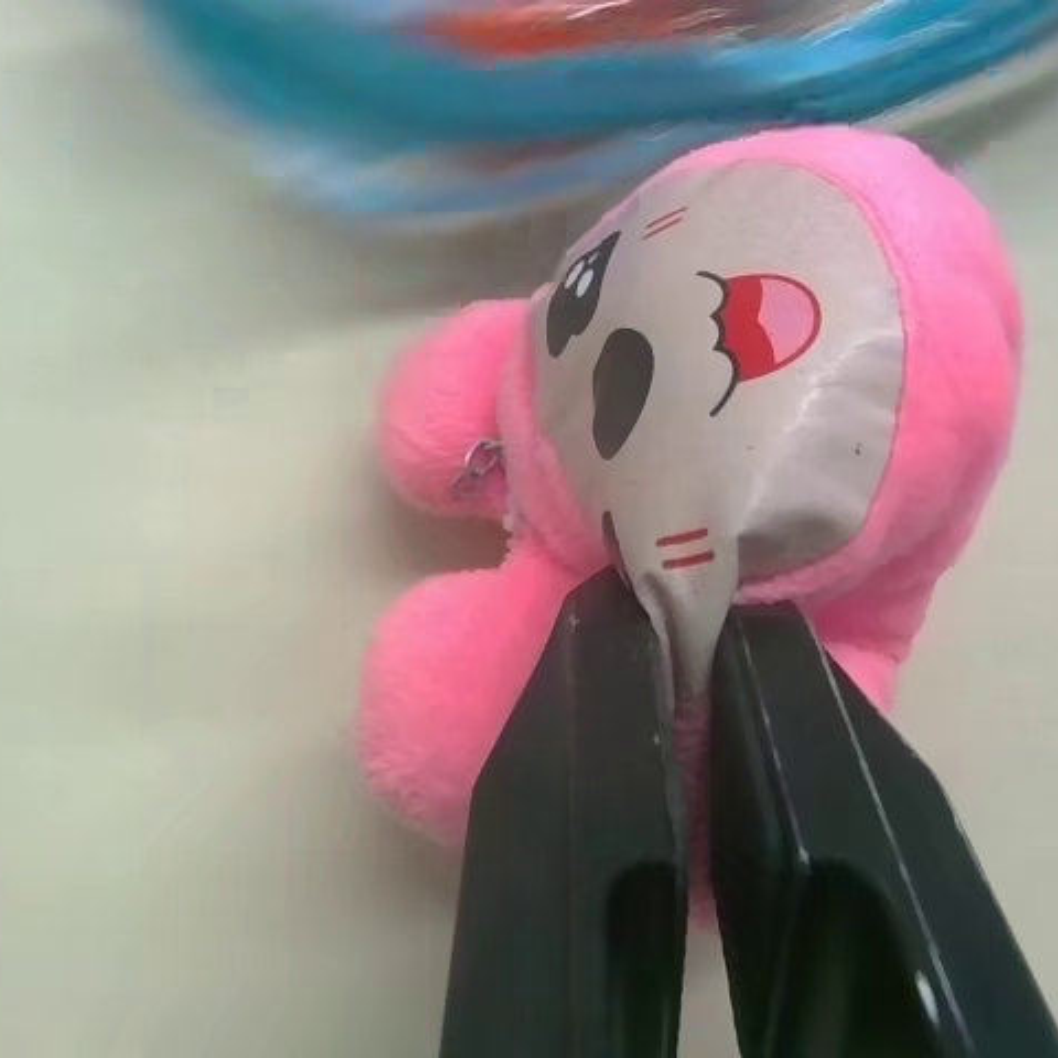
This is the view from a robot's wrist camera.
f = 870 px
Prompt: Set the gripper width for the grey face fabric near (721, 336): how wide is it? Tell me briefly.
Response: Best guess: 1.5 inches.

Prompt: At what distance from the camera does the grey face fabric near (721, 336) appear? Tell me briefly.
Response: It's 3.5 inches away.

